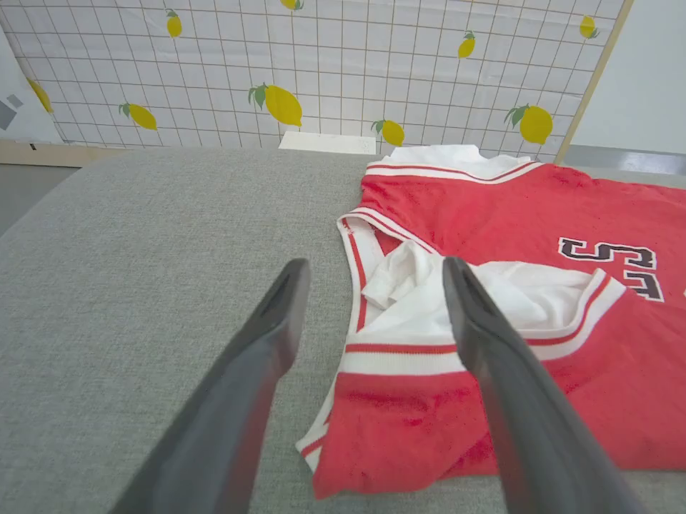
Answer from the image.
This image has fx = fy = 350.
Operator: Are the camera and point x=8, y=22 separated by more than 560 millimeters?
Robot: Yes
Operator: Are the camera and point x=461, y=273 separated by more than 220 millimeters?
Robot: No
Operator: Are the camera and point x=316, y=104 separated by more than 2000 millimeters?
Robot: No
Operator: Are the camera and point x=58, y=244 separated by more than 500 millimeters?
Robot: No
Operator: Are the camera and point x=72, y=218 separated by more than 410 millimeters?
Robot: No
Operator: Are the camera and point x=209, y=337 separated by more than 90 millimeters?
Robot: Yes
